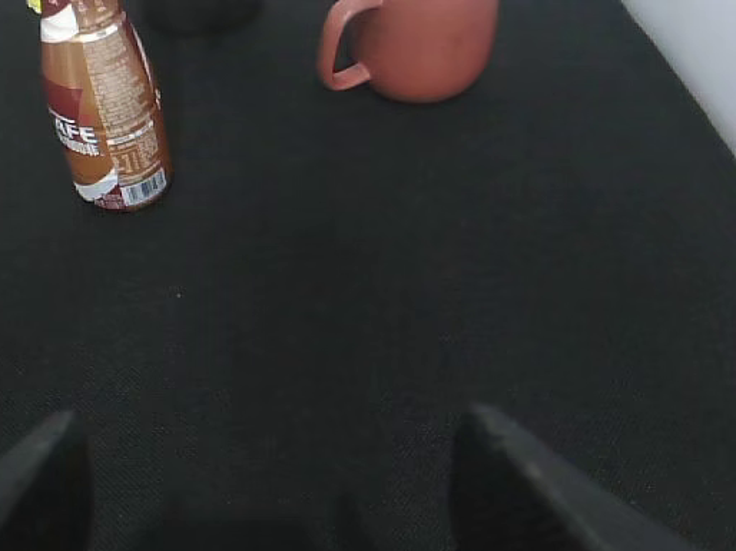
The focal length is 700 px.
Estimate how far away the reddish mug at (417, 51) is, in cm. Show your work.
True size ≈ 8.4 cm
Edges: (318, 51), (490, 51)
Size in pixels = 490 − 318 = 172 px
Depth = focal length × true size / size in pixels = 700 × 8.4 / 172 = 34.2 cm
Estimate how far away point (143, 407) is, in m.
0.26
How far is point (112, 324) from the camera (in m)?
0.28
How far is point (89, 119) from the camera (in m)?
0.28
